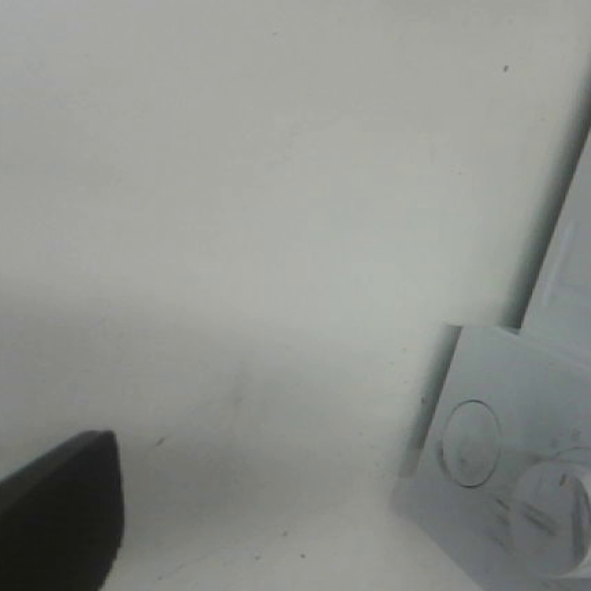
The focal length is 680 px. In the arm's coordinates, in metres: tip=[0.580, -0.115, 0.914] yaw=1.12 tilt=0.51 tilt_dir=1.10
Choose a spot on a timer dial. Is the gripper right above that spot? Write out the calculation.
Timer dial: pixel (571, 512)
Where the gripper would land: (173, 245)
Gap right in the image ≈ 0.089 m
Gap up in the image ≈ -0.070 m
Image right, in the arm's axes = (cos(yaw), sin(yaw)) = (cos(1.12), sin(1.12)) = (0.436, 0.900)
Image up, in the arm's axes = (-sin(yaw), cos(yaw)) = (-0.900, 0.436)
Move = gap right × image right + gap up × image up = 0.089 × (0.436, 0.900) + (-0.070) × (-0.900, 0.436) = (0.102, 0.050) m
Target = tip + move = (0.580, -0.115) + (0.102, 0.050) = (0.682, -0.065) m
Length of the move = √(0.102² + 0.050²) = 0.114 m
Lined up (within 0.02 m)? 0.114 ≥ 0.02, so no
